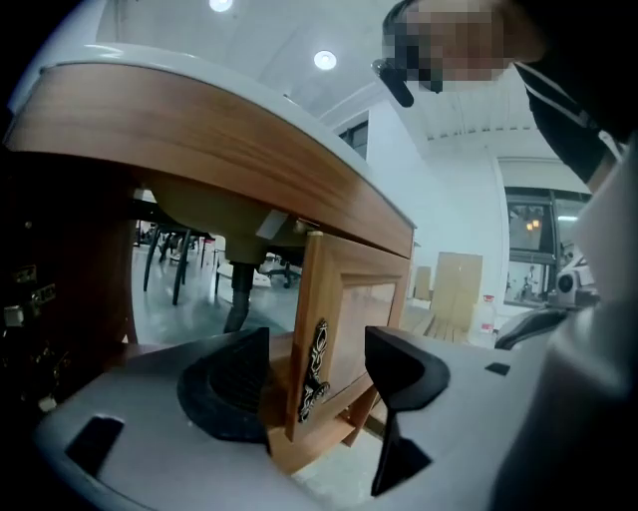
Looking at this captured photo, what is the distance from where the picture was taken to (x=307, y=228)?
0.454 ft

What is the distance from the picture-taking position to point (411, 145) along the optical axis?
7.268ft

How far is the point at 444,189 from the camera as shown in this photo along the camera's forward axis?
1.816m

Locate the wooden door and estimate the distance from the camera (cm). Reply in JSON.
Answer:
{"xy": [368, 307], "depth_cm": 21.4}

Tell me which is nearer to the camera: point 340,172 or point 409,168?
point 340,172

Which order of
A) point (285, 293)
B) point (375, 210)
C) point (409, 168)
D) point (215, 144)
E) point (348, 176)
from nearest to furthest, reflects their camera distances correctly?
1. point (215, 144)
2. point (348, 176)
3. point (375, 210)
4. point (285, 293)
5. point (409, 168)

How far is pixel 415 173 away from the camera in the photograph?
2170 mm

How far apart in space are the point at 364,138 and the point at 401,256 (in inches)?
185.61

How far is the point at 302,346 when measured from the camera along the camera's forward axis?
0.131 meters

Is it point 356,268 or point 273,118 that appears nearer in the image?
point 273,118

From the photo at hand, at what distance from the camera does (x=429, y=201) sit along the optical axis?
1.990 m

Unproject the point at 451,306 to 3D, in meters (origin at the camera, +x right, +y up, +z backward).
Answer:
(1.694, -0.715, -1.518)

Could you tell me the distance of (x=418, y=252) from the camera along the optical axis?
204.8 centimetres

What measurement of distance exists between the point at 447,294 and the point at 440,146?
7.878ft

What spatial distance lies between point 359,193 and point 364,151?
4.395 m

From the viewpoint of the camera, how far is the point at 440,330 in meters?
1.188

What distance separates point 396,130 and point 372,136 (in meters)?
0.613

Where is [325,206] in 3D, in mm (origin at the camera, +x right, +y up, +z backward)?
(5, 44, -141)
